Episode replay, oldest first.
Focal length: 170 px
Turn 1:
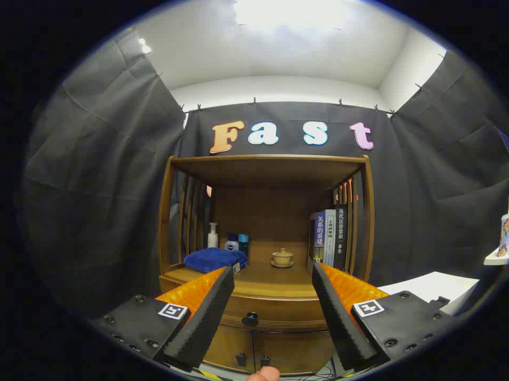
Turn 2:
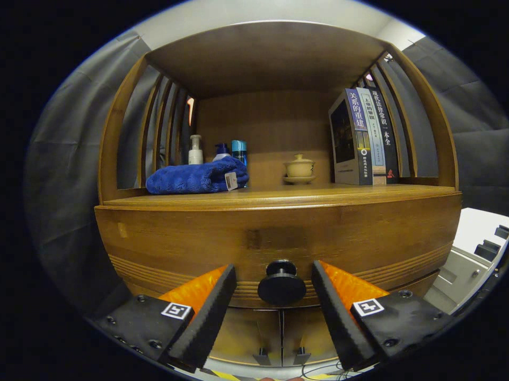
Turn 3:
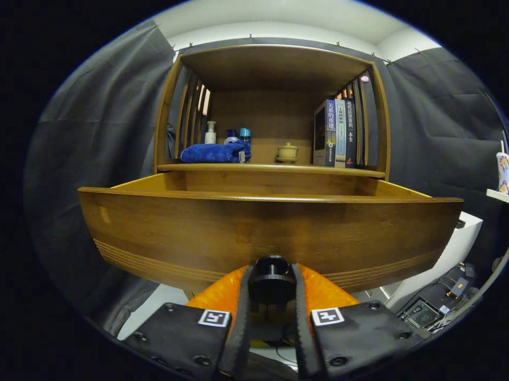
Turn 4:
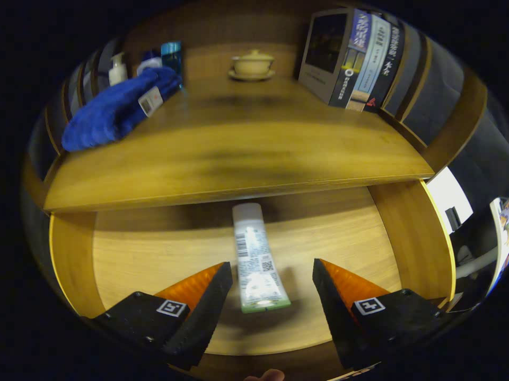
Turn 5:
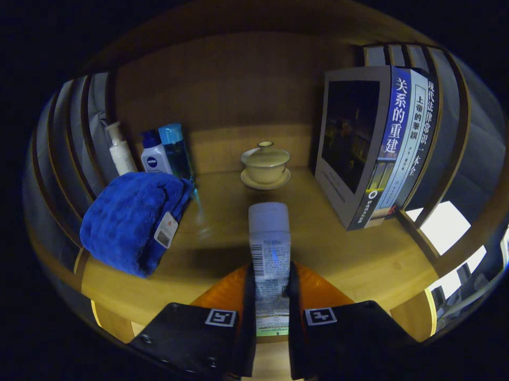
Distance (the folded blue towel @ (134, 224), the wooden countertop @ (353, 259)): 0.278 m.
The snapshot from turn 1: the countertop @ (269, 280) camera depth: 0.473 m.
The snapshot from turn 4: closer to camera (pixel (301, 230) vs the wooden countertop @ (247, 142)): The wooden countertop @ (247, 142).
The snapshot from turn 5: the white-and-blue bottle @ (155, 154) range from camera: 0.284 m.
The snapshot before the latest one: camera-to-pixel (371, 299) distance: 0.055 m.
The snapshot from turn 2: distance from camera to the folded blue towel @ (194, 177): 0.286 m.
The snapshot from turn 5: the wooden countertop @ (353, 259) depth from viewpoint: 0.176 m.
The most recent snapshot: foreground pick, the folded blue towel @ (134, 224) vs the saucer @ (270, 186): The folded blue towel.
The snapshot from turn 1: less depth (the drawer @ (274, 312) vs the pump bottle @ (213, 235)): The drawer.
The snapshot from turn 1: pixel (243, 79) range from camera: 2.071 m.
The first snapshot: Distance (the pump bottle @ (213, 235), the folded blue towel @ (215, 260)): 0.214 m.
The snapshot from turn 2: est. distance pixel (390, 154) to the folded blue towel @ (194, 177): 0.398 m.
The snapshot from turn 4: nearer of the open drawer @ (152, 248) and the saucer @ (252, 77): The open drawer.
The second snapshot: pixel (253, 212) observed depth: 0.167 m.
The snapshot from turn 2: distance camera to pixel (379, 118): 0.275 m.
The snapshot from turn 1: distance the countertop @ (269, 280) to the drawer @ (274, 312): 0.149 m.
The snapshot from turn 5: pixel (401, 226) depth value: 0.204 m.
